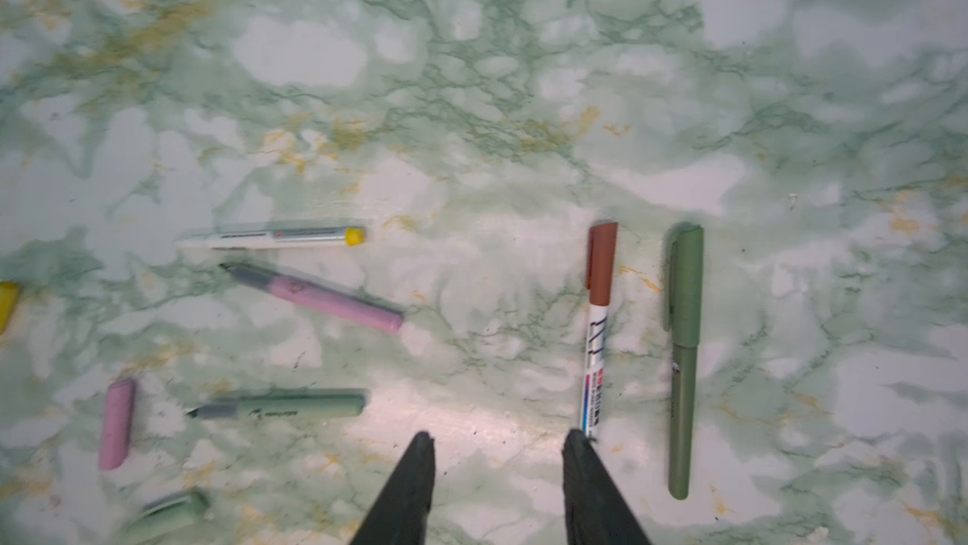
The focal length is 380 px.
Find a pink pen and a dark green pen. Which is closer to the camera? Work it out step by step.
Pink pen: at (285, 287), depth ≈ 22.8 cm
Dark green pen: at (687, 247), depth ≈ 19.0 cm
Depths: 19.0 < 22.8
Answer: dark green pen
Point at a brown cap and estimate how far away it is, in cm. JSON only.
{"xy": [603, 233], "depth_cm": 19.7}
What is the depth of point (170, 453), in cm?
25.6
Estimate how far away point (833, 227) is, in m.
0.190
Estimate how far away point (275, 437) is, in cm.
24.4
